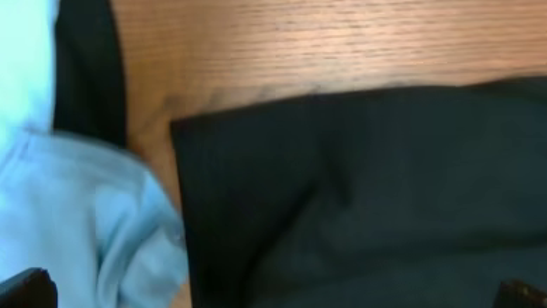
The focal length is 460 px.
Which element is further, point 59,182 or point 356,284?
point 356,284

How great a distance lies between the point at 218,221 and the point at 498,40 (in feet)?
0.715

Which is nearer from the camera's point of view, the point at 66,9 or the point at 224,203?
the point at 66,9

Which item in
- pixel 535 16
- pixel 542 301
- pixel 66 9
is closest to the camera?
pixel 542 301

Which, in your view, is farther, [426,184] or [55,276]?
[426,184]

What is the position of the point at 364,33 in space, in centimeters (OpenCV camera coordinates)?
(5.8, -7.7, 28.8)

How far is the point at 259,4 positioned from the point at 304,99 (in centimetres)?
6.6

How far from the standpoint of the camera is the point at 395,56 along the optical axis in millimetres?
291

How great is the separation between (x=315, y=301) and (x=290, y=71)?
6.15 inches

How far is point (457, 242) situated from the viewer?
31.2 cm

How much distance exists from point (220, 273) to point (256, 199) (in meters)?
0.056

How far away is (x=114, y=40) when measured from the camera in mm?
276

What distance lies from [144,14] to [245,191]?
0.423 feet

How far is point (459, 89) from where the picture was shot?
29.6 centimetres

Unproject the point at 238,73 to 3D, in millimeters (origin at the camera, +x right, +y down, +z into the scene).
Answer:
(-22, -51, 289)

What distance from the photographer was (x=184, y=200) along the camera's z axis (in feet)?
0.987

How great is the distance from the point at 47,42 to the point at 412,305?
28.8 centimetres

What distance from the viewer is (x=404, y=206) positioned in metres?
0.306

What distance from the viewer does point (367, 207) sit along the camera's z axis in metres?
0.306

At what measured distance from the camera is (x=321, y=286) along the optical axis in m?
0.313

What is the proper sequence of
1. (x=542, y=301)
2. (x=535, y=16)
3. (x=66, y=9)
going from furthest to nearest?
(x=535, y=16)
(x=66, y=9)
(x=542, y=301)

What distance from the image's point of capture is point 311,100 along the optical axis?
29.4cm

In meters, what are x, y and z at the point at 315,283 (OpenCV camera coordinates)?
(0.029, 0.087, 0.313)
